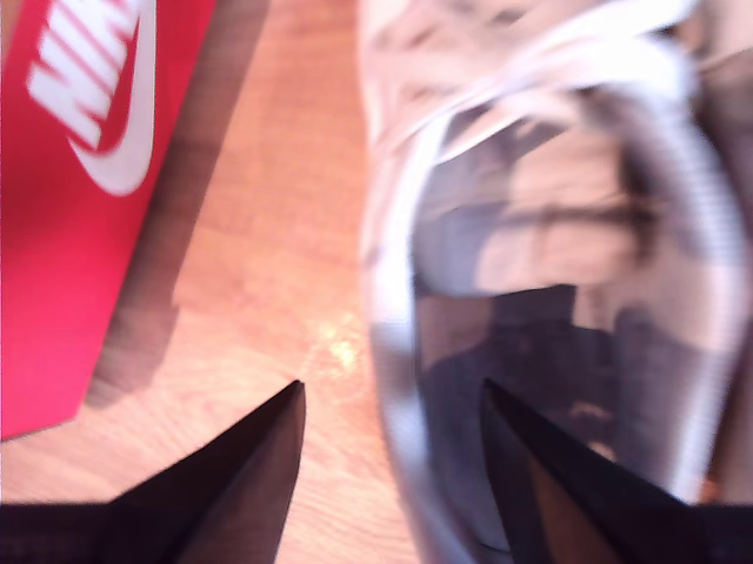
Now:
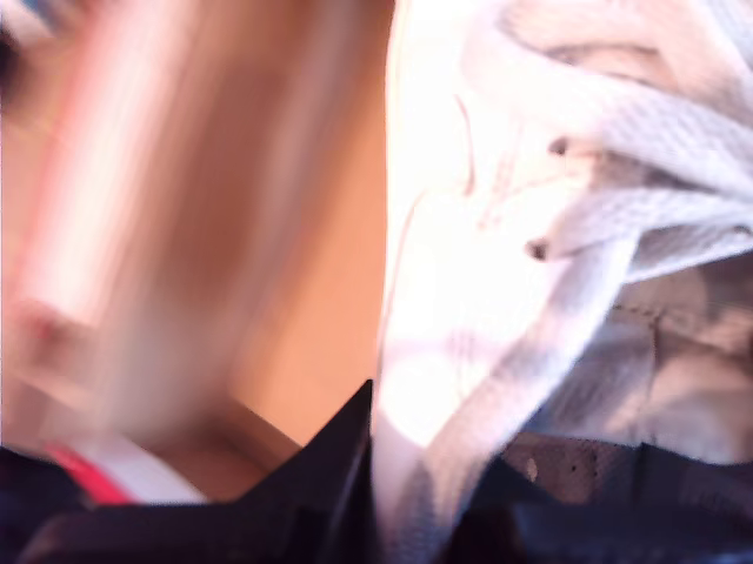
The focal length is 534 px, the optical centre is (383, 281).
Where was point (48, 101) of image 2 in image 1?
out of view
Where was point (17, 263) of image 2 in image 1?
out of view
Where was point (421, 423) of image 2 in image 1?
moved
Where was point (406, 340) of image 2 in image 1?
moved
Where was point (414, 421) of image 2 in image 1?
moved
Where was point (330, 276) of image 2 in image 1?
out of view
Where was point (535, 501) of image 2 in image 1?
on the gripper
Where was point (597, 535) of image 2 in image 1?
on the gripper
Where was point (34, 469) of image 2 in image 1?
out of view
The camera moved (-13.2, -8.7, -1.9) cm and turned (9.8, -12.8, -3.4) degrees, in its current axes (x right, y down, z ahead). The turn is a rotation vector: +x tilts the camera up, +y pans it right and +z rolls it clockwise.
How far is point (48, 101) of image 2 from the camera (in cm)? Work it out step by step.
In image 1: out of view, so can't triangulate
Depth by eye ≈ 54.8 cm
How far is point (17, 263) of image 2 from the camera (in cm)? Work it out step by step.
In image 1: out of view, so can't triangulate
Depth by eye ≈ 52.9 cm
